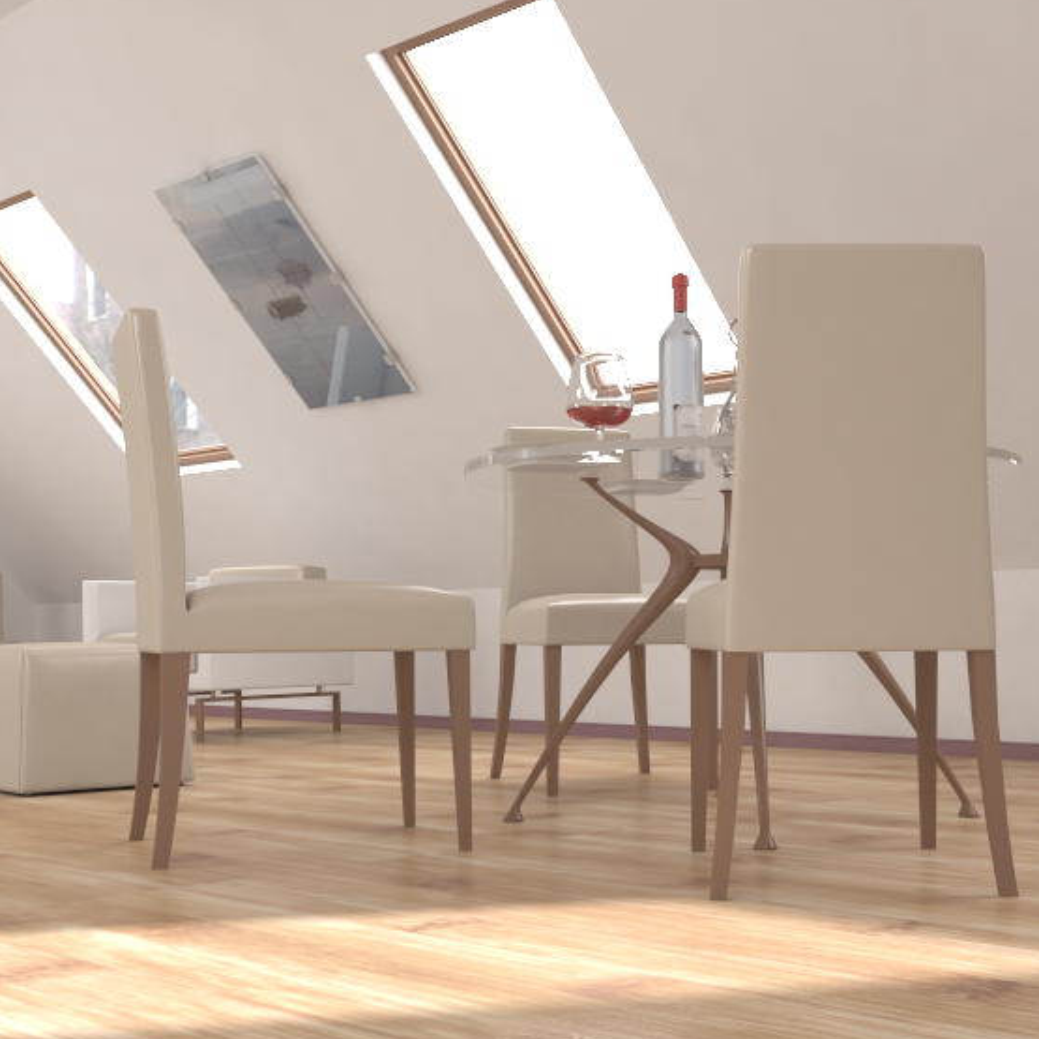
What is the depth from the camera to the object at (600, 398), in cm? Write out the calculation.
Opposite edges: (600, 352), (600, 435)
True size parallel to the image plane ≈ 16.3 cm
Size in the image = 435 - 352 = 83 px
Focal length ≈ 1660 px
Distance = focal length × true size / size in the image = 1660 × 16.3 / 83 = 326.0 cm
